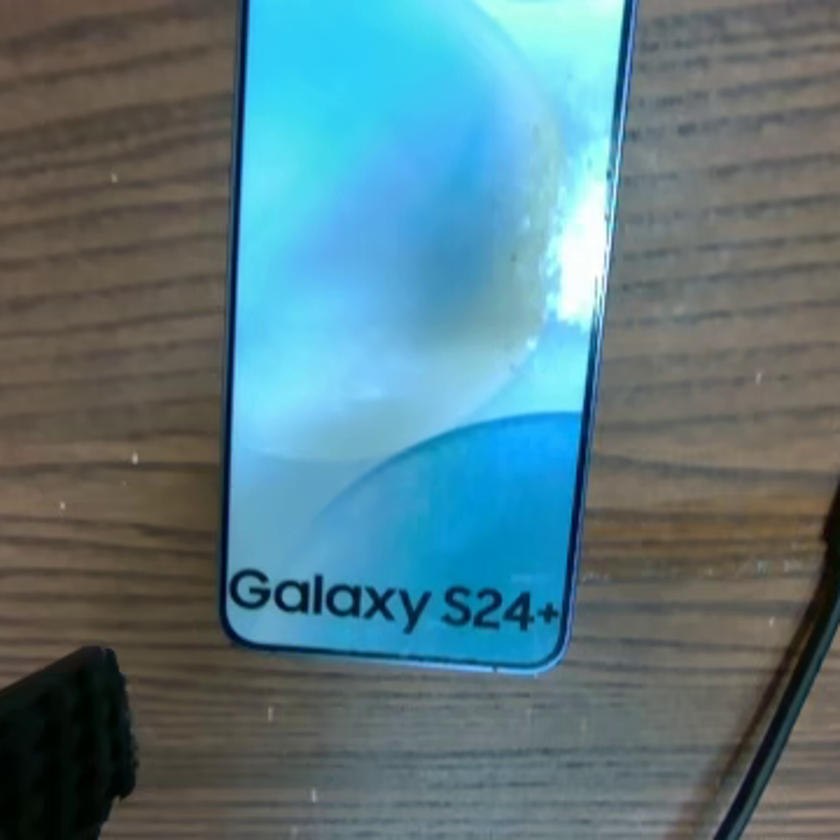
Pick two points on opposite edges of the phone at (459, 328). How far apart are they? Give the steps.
Physical size ~ 7.3 cm
Opposite edges: (230, 312), (600, 339)
Size in the image = sqrt((600 - 230)**2 + (339 - 312)**2) = 371 px
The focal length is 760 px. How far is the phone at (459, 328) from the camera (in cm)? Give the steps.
Distance = focal length * physical size / size in the image = 760 * 7.3 / 371 = 15.0 cm
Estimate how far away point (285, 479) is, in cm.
15.4
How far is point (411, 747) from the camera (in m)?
0.17
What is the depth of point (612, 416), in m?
0.16
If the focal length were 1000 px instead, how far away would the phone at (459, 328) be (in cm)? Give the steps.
Distance = focal length * physical size / size in the image = 1000 * 7.3 / 371 = 19.7 cm
